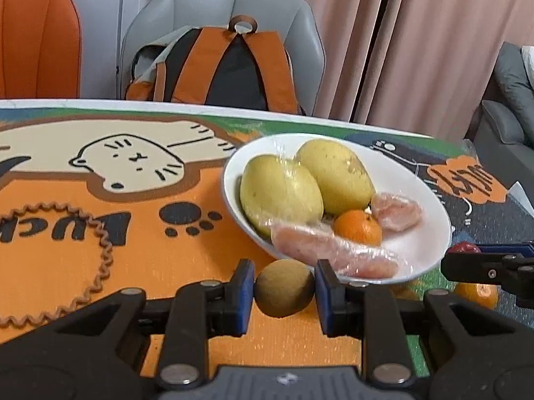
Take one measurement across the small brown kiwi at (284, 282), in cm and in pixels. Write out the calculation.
Real span ≈ 2.2 cm
Edges: (284, 259), (284, 317)
Apparent span = 317 - 259 = 58 px
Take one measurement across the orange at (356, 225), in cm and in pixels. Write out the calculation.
Real span ≈ 3.9 cm
Edges: (335, 219), (382, 233)
Apparent span = sqrt((382 - 335)^2 + (233 - 219)^2) = 49 px
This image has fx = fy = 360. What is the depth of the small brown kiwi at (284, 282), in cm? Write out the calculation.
Distance = focal length * real span / apparent span = 360 * 2.2 / 58 = 13.7 cm
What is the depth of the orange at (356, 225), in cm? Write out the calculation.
Distance = focal length * real span / apparent span = 360 * 3.9 / 49 = 28.7 cm
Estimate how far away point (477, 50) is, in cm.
171.4
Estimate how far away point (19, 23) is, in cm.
70.0
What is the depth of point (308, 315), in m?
0.24
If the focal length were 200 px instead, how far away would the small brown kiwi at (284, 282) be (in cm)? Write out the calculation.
Distance = focal length * real span / apparent span = 200 * 2.2 / 58 = 7.6 cm
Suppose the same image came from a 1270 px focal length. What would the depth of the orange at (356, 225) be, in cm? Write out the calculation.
Distance = focal length * real span / apparent span = 1270 * 3.9 / 49 = 101.1 cm
